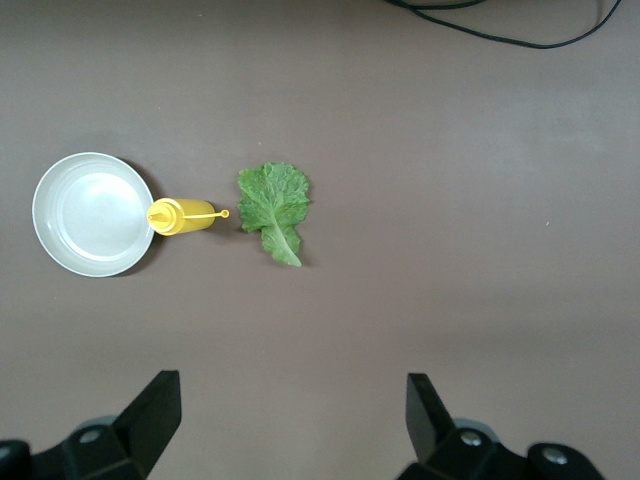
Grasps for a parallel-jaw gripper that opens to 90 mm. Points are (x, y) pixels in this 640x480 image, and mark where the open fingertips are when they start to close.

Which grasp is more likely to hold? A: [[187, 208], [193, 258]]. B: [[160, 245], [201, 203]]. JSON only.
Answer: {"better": "B", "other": "slips"}

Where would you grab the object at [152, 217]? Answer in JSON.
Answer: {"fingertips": [[170, 190], [177, 240]]}

